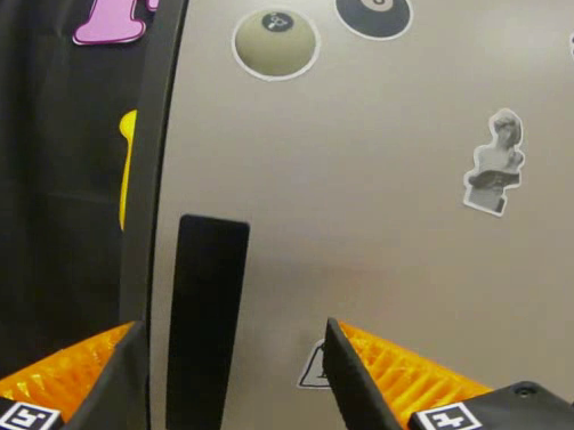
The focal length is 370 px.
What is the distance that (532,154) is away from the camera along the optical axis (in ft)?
0.58

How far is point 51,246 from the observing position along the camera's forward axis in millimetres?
599

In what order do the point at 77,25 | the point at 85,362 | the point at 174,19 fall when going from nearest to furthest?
the point at 85,362, the point at 174,19, the point at 77,25

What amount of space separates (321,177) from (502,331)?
0.495 feet

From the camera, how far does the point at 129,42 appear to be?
630mm

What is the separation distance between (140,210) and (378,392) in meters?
0.14

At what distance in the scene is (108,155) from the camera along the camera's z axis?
0.62 metres

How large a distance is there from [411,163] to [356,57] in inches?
2.66

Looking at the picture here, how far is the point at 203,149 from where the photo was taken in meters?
0.17

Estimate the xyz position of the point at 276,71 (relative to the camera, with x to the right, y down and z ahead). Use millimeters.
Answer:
(-4, -81, 172)

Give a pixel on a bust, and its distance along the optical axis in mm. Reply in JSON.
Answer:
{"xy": [495, 162], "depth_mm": 177}

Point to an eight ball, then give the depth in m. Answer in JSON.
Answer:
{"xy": [373, 7], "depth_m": 0.171}

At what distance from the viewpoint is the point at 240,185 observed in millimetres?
174

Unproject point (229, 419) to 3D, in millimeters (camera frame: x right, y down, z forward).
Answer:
(-28, 132, 178)

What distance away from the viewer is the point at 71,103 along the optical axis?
0.62 meters

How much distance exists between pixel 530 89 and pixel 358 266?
0.507 ft

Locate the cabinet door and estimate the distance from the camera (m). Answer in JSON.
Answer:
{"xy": [419, 211], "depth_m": 0.178}

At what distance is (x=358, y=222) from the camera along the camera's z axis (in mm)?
177

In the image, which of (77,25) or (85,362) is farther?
(77,25)

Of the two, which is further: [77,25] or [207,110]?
[77,25]
